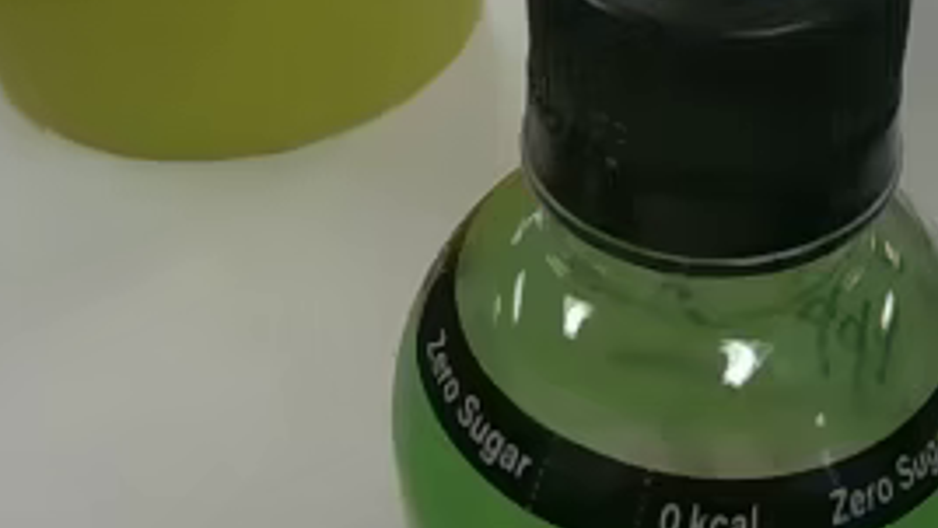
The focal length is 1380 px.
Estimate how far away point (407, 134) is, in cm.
40.5
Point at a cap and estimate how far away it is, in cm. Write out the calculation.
Pixel: (694, 50)
Opposite edges: (535, 45), (902, 53)
Size in pixels = sqrt((902 - 535)^2 + (53 - 45)^2) = 367 px
Physical size: about 2.8 cm
Distance = focal length * physical size / size in pixels = 1380 * 2.8 / 367 = 10.5 cm
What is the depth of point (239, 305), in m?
0.35
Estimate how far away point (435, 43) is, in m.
0.41
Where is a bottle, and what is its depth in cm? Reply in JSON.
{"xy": [698, 477], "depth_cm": 11.6}
